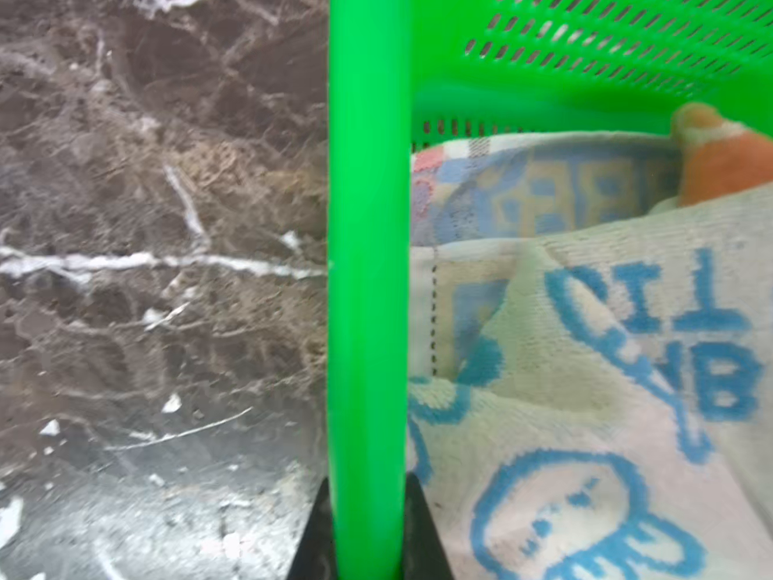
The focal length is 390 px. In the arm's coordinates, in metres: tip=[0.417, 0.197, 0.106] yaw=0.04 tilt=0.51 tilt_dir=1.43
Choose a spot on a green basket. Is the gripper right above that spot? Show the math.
Green basket: pixel (520, 27)
Going straight down, the gripper lands at: (360, 498)
Error right in the image ~ 0.067 m
Error up in the image ~ 0.140 m
Image right, in the arm's axes = (cos(yaw), sin(yaw)) = (cos(0.04), sin(0.04)) = (0.999, 0.040)
Image up, in the arm's axes = (-sin(yaw), cos(yaw)) = (-0.040, 0.999)
Move = error right * image right + error up * image up = 0.067 * (0.999, 0.040) + 0.140 * (-0.040, 0.999) = (0.061, 0.143) m
Goal = tip + move = (0.417, 0.197) + (0.061, 0.143) = (0.478, 0.340) m
Distance to move = sqrt(0.061**2 + 0.143**2) = 0.155 m
Lined up (within 0.02 m)? 0.155 >= 0.02, so no
